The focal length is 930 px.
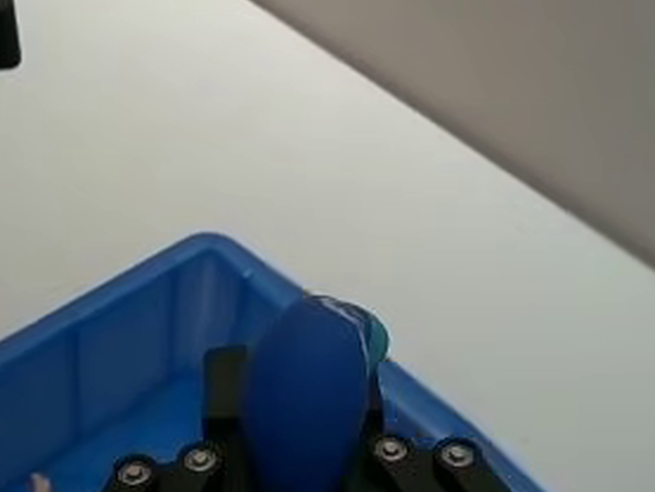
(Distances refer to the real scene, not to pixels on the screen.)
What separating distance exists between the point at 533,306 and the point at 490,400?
63 mm

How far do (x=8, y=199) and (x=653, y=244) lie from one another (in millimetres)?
346

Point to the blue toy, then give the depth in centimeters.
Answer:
[308,396], 15.1 centimeters

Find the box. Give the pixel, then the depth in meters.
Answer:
[100,327], 0.338 meters

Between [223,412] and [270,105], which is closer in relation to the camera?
[223,412]

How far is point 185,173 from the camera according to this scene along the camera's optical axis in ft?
1.651

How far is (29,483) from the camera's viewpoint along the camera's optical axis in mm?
352

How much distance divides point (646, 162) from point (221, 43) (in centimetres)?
26.6

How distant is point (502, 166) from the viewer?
0.570 metres

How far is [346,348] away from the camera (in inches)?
5.99

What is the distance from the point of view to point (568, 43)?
506mm

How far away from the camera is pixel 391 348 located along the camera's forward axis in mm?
445

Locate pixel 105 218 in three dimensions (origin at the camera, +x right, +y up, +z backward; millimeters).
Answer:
(-114, 14, -471)

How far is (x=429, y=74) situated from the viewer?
0.578 metres

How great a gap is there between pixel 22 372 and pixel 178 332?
0.077m

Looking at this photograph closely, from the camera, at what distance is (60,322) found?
0.322 meters

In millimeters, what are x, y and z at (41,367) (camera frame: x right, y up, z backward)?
(-100, -42, -325)

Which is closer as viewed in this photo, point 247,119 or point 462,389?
point 462,389
